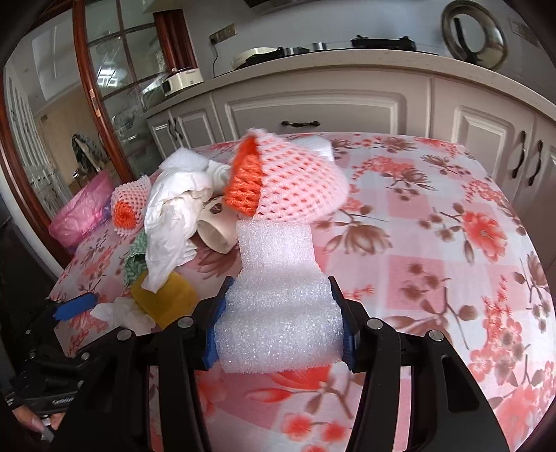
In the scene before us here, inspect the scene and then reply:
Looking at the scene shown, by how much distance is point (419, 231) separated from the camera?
0.192 metres

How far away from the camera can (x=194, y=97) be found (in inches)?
28.50

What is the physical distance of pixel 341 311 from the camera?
3.43 inches

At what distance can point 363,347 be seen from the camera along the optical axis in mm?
66

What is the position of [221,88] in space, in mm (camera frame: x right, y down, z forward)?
(-212, -510, 631)

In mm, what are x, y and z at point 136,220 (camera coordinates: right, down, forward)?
(-225, -15, 282)

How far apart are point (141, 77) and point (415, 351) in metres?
1.869

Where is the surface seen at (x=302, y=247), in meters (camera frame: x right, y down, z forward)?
(0.016, 0.012, 0.146)

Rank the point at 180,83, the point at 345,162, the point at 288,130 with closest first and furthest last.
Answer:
the point at 345,162 < the point at 288,130 < the point at 180,83

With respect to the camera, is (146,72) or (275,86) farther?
(146,72)

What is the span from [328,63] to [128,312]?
1.898 ft

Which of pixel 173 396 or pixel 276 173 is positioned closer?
pixel 173 396

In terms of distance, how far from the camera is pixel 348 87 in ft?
1.402

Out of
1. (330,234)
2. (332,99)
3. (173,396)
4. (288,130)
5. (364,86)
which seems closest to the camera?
(173,396)

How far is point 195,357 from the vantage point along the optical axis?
0.201 feet

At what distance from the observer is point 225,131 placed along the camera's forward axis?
30.72 inches

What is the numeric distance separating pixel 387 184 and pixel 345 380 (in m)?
0.244

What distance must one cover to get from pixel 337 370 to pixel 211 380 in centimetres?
9.3

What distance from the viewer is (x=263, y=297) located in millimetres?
102

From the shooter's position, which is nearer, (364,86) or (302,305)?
(302,305)

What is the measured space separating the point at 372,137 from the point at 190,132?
86.6 centimetres

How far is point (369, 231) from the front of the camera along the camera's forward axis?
0.208 metres

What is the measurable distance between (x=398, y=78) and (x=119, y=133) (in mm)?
1616
